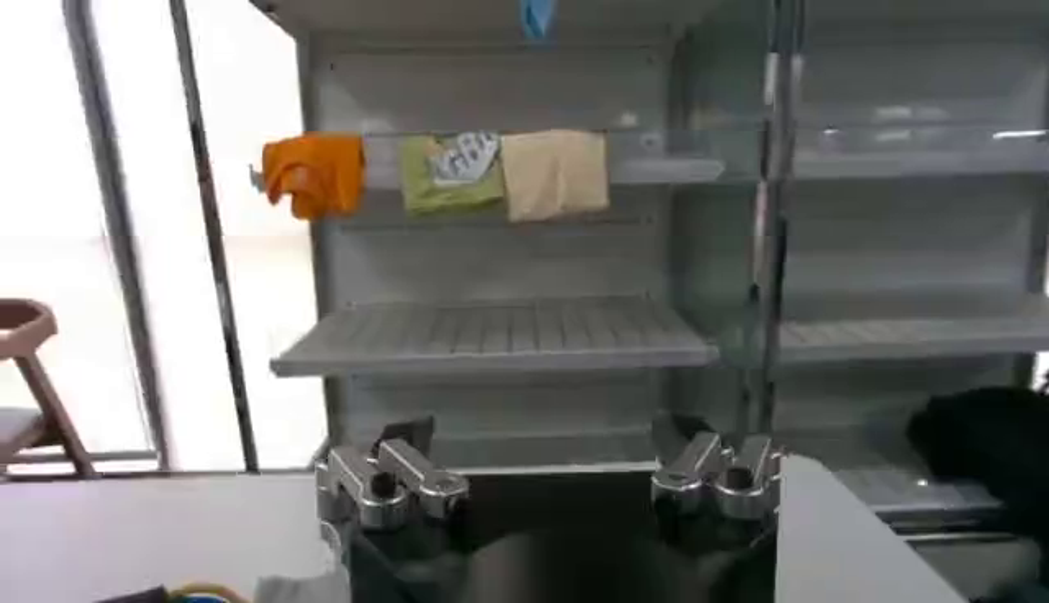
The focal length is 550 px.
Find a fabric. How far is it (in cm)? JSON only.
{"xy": [554, 172], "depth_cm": 100.9}
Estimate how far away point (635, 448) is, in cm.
141.6
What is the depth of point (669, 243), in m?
1.412
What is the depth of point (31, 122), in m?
1.596
